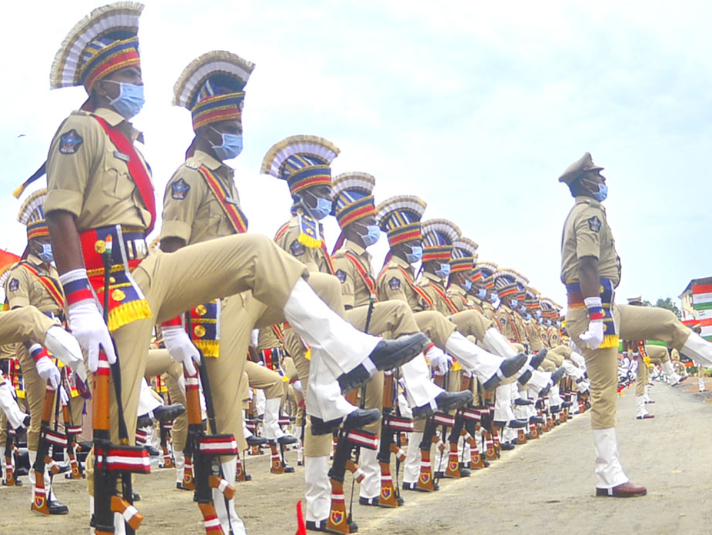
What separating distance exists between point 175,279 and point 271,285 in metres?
0.55

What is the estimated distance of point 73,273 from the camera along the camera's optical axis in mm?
4484

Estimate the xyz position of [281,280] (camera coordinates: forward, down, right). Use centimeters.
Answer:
(454, 7, -37)

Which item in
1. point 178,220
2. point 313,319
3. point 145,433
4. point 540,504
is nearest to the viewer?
point 313,319

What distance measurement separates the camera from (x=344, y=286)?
28.5 ft

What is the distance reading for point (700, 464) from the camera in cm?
914

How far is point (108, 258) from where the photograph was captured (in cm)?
467

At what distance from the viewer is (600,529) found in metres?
5.86

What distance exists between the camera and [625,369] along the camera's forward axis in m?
40.5

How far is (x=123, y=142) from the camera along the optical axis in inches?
198

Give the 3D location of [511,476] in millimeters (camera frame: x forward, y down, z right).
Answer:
(10361, 2388, 1777)

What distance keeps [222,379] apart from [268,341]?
23.4ft

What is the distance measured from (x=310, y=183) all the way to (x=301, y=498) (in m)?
3.33

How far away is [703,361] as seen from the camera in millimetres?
8169

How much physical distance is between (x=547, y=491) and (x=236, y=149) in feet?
14.7

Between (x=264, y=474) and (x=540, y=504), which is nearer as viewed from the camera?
(x=540, y=504)

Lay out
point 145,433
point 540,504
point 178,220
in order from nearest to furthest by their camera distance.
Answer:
point 178,220 → point 540,504 → point 145,433

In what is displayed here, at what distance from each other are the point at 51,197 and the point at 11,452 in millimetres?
7783

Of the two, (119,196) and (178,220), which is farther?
(178,220)

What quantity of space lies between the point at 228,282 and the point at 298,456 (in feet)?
37.9

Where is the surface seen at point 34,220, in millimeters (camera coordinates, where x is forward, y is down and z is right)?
(10503, -534, -3663)

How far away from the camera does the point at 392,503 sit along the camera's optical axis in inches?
326

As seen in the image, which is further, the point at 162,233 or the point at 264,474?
the point at 264,474
